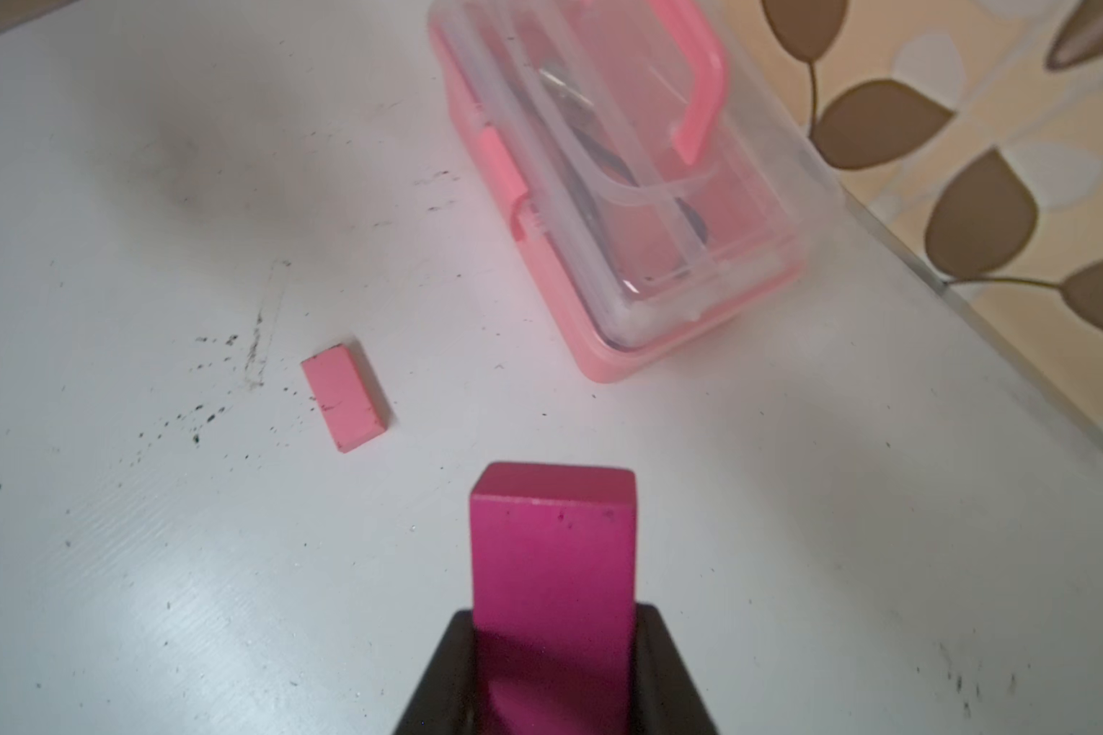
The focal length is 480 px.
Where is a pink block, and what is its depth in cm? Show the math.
Pixel: (550, 516)
Endpoints: (476, 634), (632, 634)
Size in pixels = 632 − 476 = 156 px
Real size ≈ 2.7 cm
Depth = focal length × real size / size in pixels = 480 × 2.7 / 156 = 8.3 cm
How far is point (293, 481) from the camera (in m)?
0.30
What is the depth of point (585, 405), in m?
0.34
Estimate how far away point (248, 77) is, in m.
0.39
